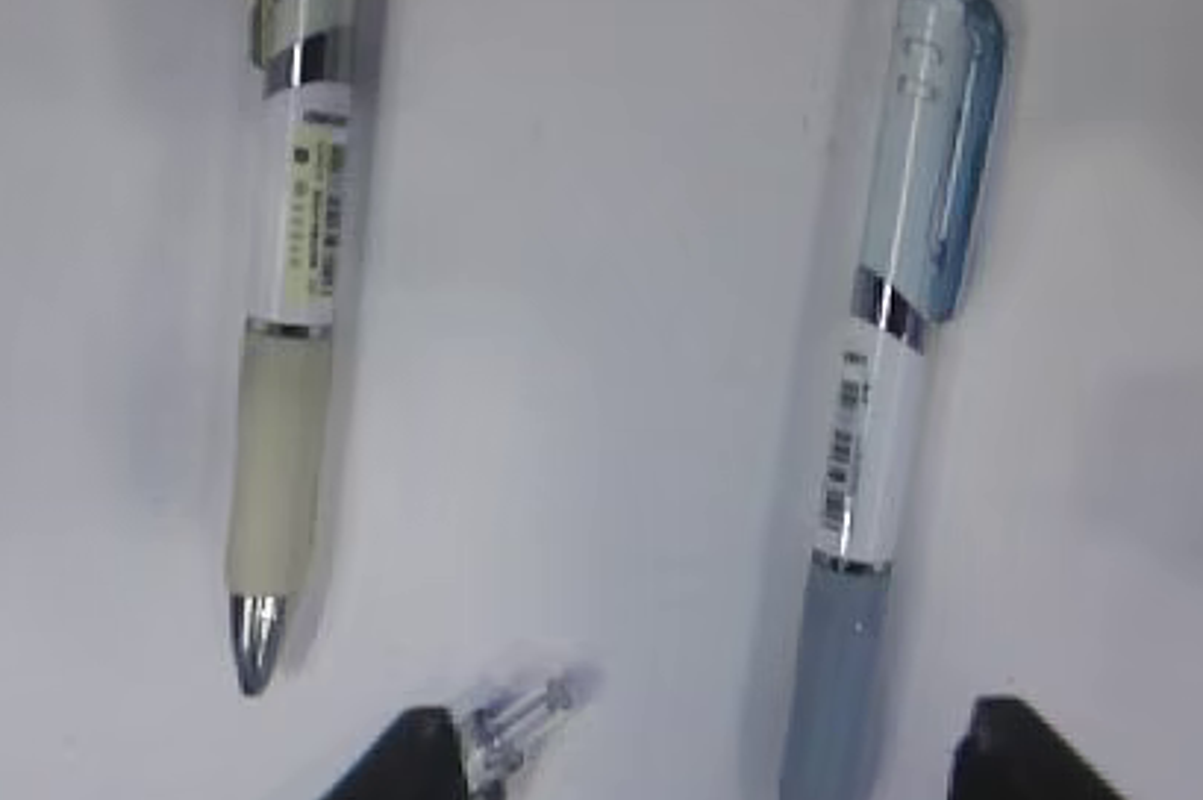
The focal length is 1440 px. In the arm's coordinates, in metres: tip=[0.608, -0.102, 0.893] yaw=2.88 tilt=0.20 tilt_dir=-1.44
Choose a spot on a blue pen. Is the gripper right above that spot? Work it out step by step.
Blue pen: at (880, 395)
Spot straight below the gripper: (738, 463)
Gap right in the image ≈ 0.019 m
Gap up in the image ≈ 0.012 m
Image right, in the arm's axes = (cos(yaw), sin(yaw)) = (cos(2.88), sin(2.88)) = (-0.966, 0.259)
Image up, in the arm's axes = (-sin(yaw), cos(yaw)) = (-0.259, -0.966)
Move = gap right * image right + gap up * image up = 0.019 * (-0.966, 0.259) + 0.012 * (-0.259, -0.966) = (-0.021, -0.007) m
Target = tip + move = (0.608, -0.102) + (-0.021, -0.007) = (0.587, -0.109) m
Distance to move = sqrt((-0.021)^2 + (-0.007)^2) = 0.022 m
Lined up (within 0.02 m)? 0.022 >= 0.02, so no
